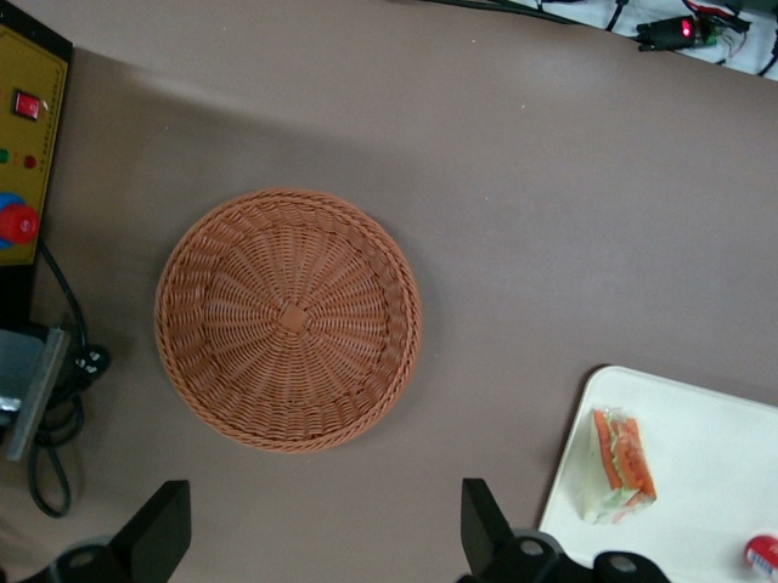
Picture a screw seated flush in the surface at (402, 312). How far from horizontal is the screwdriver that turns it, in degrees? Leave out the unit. 33
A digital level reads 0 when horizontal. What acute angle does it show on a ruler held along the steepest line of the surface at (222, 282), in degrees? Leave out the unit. 5
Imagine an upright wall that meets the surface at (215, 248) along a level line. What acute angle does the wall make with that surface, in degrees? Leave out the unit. 48
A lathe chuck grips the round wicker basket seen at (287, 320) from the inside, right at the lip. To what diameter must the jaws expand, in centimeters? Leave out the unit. 27
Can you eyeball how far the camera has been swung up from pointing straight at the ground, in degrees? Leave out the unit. 5
